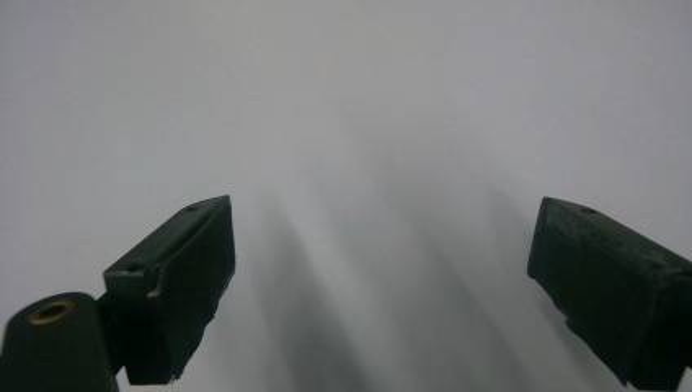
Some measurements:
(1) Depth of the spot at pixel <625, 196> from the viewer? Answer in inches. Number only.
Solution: 5.3
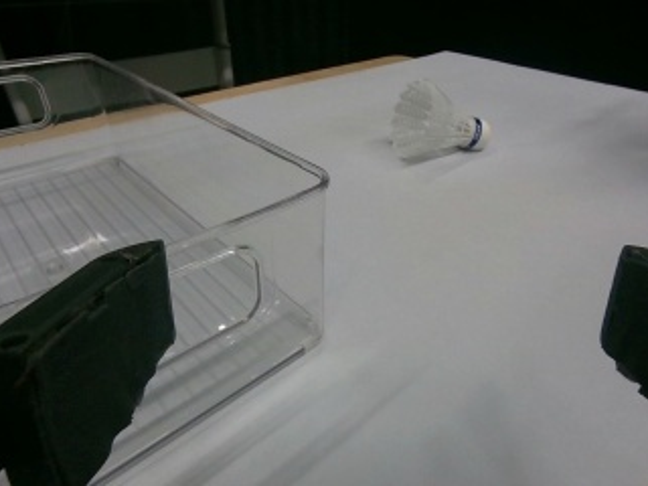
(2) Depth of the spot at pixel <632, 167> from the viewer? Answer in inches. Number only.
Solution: 13.8
